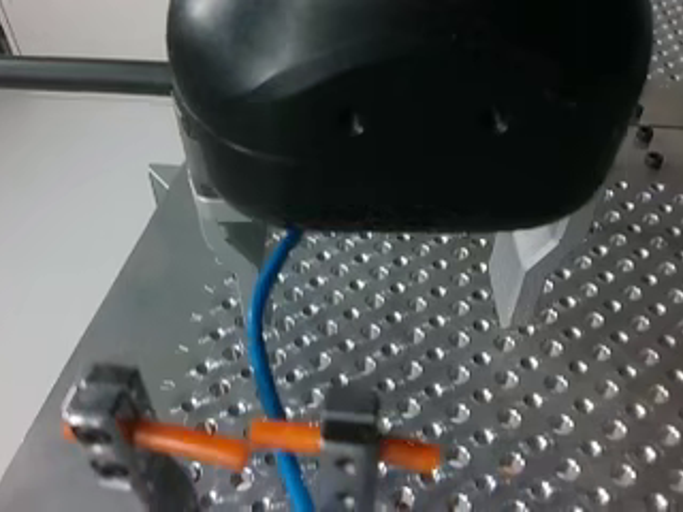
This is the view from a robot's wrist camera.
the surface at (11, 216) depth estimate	151 cm
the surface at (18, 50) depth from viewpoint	181 cm
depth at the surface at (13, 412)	108 cm
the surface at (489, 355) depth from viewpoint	28 cm
